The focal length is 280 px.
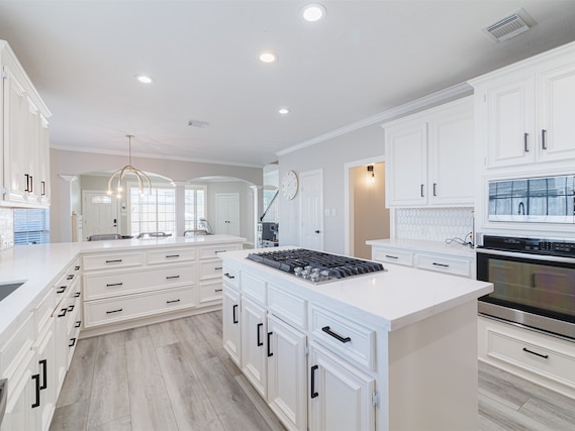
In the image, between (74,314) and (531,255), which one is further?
(74,314)

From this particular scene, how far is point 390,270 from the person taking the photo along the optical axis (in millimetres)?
1731

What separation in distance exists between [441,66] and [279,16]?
1.56 meters

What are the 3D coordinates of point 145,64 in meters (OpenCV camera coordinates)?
(-1.23, -1.31, 2.49)

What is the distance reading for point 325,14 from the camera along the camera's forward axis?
1.83m

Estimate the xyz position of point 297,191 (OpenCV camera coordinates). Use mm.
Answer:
(209, -477, 5567)

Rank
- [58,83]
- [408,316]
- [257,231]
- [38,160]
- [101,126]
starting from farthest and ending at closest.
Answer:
[257,231]
[101,126]
[58,83]
[38,160]
[408,316]

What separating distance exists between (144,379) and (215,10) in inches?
107

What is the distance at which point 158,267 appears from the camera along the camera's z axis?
130 inches

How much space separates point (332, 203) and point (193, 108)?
2504 millimetres

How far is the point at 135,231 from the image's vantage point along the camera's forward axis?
9.15 m

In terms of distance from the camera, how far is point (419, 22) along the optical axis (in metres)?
1.91

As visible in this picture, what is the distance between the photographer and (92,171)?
5.84 meters

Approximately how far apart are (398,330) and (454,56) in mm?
2373

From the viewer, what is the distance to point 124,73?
266 centimetres

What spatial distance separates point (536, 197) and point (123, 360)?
3538 mm

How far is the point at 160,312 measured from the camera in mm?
3315

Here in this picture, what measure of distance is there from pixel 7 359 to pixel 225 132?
13.3 ft

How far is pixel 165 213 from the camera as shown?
31.4 ft

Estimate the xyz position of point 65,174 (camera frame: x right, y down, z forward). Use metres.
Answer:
(-4.24, -0.79, 5.55)

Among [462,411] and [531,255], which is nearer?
[462,411]

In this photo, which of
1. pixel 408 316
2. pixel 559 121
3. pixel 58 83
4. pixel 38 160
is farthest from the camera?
pixel 58 83

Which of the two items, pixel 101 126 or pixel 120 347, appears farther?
pixel 101 126
